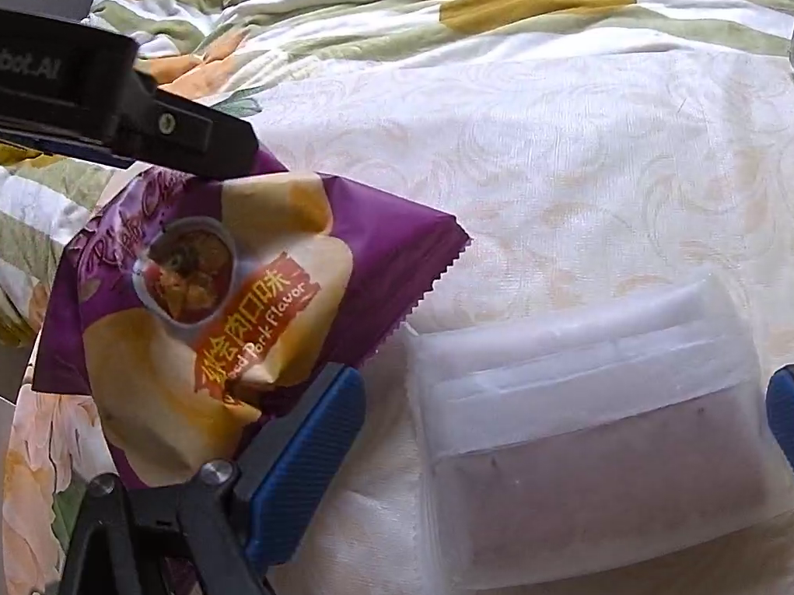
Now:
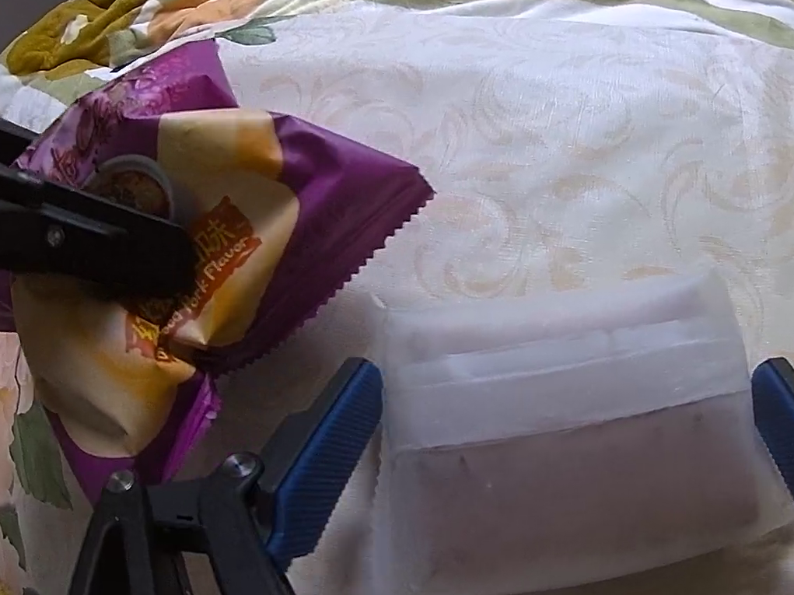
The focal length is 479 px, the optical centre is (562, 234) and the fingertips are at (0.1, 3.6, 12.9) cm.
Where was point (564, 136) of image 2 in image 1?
[545, 169]
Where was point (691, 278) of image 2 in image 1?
[687, 286]
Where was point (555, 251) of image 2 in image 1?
[551, 275]
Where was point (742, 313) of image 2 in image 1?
[739, 311]
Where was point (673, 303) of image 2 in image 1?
[672, 311]
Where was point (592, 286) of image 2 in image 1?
[589, 302]
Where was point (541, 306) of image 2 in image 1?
[551, 323]
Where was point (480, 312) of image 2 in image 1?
[499, 332]
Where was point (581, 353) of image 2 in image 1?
[592, 361]
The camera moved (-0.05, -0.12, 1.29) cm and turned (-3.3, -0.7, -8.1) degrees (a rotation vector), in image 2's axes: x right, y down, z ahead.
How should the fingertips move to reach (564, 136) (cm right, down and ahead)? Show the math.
In image 1: (545, 169)
Lens distortion: small
With the camera's turn undone = (545, 169) rotated by (3.3, 0.7, 8.1) degrees = (562, 139)
Shift in y = 139 - 136 = 3 px, too small to triangulate
Estimated depth: about 14.7 cm
Right of the camera = (x - centre x) * depth / focal length = (564 - 562) * 14.7 / 479 = 0.1 cm
Down from the camera = (y - centre y) * depth / focal length = (136 - 234) * 14.7 / 479 = -3.0 cm
Offset = (right, down, depth) - fingertips = (0.1, -3.0, 14.7) - (0.1, 3.6, 12.9) = (0.0, -6.6, 1.8) cm
If I closed now, would that point be between the fingertips? no
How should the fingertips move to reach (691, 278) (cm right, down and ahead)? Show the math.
In image 1: (687, 286)
Lens distortion: small
With the camera's turn undone = (687, 286) rotated by (3.3, 0.7, 8.1) degrees = (686, 276)
Shift in x = 686 - 691 = -5 px, too small to triangulate
Estimated depth: about 11.6 cm
Right of the camera = (x - centre x) * depth / focal length = (691 - 562) * 11.6 / 479 = 3.1 cm
Down from the camera = (y - centre y) * depth / focal length = (278 - 234) * 11.6 / 479 = 1.1 cm
Offset = (right, down, depth) - fingertips = (3.1, 1.1, 11.6) - (0.1, 3.6, 12.9) = (3.0, -2.5, -1.3) cm
If I closed now, would that point be between the fingertips? no
